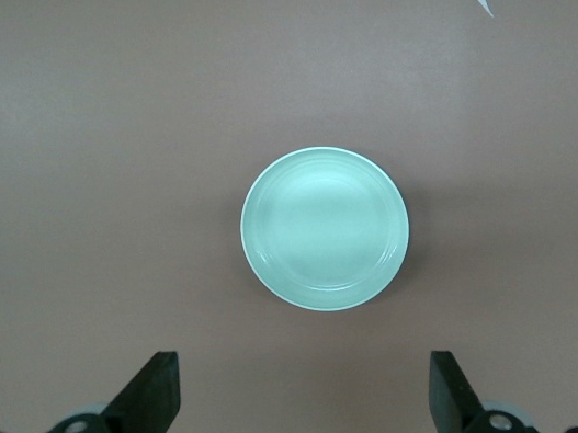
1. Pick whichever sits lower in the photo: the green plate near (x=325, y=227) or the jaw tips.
The jaw tips
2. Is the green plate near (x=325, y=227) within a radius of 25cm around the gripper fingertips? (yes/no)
No
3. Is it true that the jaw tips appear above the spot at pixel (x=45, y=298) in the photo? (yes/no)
No
